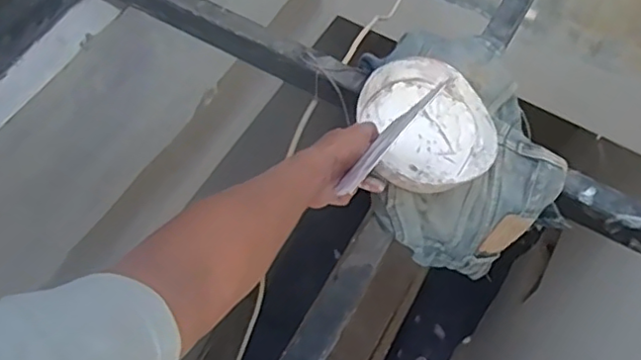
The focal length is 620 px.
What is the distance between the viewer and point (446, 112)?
81.1cm

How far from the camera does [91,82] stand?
103.2 centimetres

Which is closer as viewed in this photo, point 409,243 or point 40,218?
point 409,243

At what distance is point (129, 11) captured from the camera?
104.2 cm

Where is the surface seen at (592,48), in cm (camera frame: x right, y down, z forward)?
(68.9, -33.3, 156.8)

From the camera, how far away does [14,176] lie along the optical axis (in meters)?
1.005

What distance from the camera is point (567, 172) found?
2.664 feet

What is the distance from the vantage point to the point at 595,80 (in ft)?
5.400

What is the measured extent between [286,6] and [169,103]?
1.559 ft

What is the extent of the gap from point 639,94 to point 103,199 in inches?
53.00

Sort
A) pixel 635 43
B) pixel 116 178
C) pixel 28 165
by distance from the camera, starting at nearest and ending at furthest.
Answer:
1. pixel 28 165
2. pixel 116 178
3. pixel 635 43

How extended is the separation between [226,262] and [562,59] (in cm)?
143.7

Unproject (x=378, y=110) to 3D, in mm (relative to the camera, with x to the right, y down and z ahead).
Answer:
(75, -90, 801)

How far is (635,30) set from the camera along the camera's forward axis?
58.37 inches

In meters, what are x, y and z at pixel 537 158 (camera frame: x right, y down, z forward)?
(0.285, -0.028, 0.812)

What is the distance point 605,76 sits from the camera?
1621mm

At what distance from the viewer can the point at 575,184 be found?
2.657ft

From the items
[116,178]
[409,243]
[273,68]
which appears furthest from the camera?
[116,178]

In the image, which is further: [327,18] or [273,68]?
[327,18]

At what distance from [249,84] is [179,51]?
1.453 feet

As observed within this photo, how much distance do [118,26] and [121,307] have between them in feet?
2.631

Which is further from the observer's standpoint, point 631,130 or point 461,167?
point 631,130

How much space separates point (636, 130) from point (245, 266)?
60.10 inches
